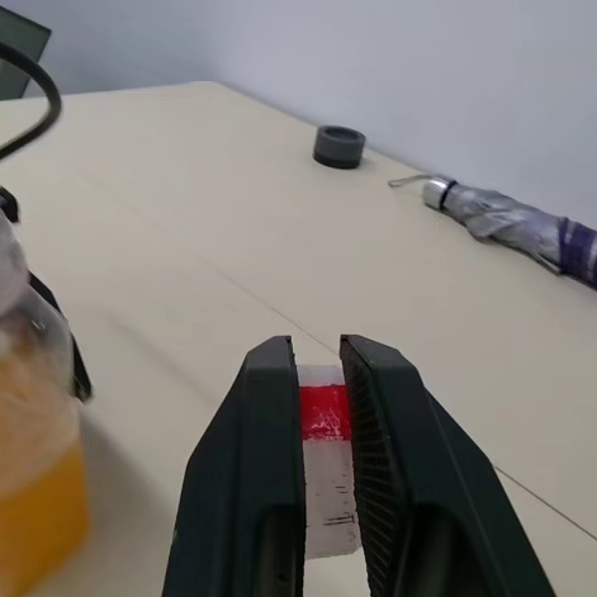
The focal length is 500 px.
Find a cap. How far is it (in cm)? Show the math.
Position in the image: (340, 150)
Edges: (316, 142), (361, 153)
Span in pixels = sqrt((361 - 316)**2 + (153 - 142)**2) = 46 px
Physical span ~ 6.0 cm
Distance from the camera = focal length * physical span / span in pixels = 500 * 6.0 / 46 = 65.2 cm
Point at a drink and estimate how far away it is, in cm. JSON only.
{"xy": [13, 501], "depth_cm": 16.8}
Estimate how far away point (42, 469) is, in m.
0.17
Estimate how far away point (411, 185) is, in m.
0.63
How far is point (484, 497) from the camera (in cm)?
6.1
